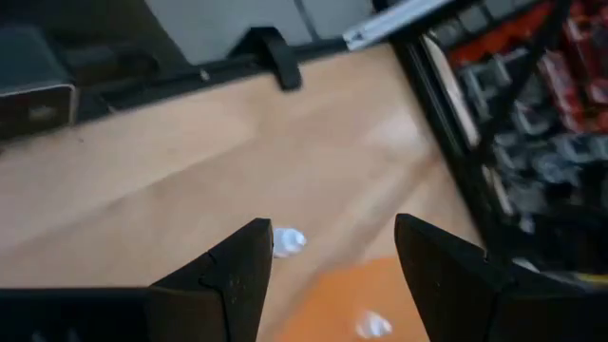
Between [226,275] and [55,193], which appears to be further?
[55,193]

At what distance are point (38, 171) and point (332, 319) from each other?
0.20 meters

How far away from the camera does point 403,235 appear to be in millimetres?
99

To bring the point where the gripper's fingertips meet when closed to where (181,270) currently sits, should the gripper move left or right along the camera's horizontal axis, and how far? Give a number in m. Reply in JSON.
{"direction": "left", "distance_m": 0.036}

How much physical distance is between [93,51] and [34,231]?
0.272 feet

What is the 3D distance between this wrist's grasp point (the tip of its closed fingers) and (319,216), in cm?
14.1

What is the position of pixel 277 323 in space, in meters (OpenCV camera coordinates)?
(-0.018, 0.099, 0.202)

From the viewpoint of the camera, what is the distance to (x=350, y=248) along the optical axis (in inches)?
10.34

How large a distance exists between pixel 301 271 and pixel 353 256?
0.06 metres

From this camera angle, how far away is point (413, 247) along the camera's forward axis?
0.299 ft

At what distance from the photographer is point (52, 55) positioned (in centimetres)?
11.0

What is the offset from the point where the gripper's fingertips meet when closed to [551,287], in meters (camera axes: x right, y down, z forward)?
(0.036, 0.003, -0.052)

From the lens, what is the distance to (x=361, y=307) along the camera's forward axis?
25.5cm

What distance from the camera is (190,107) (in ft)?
0.64

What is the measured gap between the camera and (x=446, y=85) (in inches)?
17.19

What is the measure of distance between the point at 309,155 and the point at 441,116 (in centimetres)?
25.5

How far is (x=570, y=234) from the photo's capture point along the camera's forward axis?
1.305 ft

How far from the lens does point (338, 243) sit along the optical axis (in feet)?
0.84

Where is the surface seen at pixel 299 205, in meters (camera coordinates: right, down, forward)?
(-0.004, 0.025, 0.237)

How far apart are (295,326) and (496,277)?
0.18 metres

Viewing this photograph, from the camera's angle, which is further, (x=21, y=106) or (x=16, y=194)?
(x=16, y=194)

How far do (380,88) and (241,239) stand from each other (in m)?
0.32

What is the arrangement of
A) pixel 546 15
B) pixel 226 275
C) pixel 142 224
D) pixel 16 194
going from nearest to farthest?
pixel 226 275 < pixel 16 194 < pixel 142 224 < pixel 546 15

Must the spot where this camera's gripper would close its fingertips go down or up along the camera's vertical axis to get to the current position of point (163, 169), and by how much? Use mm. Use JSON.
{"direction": "up", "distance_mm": 21}

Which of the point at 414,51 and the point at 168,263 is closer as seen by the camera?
the point at 168,263

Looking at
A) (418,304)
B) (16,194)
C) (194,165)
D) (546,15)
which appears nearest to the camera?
(418,304)

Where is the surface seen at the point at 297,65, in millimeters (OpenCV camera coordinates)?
(-6, -92, 262)
